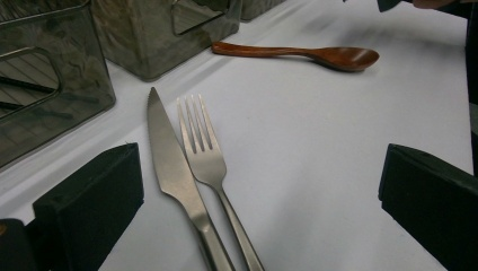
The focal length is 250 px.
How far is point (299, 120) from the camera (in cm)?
21.0
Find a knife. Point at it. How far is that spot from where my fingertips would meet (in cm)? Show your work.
Where the fingertips would meet: at (259, 151), depth ≈ 11.4 cm
Knife: at (178, 186), depth ≈ 15.1 cm
Forward = object depth − fingertip depth = 15.1 − 11.4 = 3.7 cm
Right of the fingertips ≈ -4.7 cm
Down from the fingertips ≈ 2.4 cm
Straight-line distance = √(forward² + right² + down²) = √(3.7² + (-4.7)² + 2.4²) = 6.4 cm
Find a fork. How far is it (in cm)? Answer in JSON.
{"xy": [203, 151], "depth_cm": 17.9}
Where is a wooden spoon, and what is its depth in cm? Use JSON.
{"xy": [345, 59], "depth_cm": 26.3}
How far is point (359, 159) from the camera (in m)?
0.189
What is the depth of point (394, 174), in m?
0.078
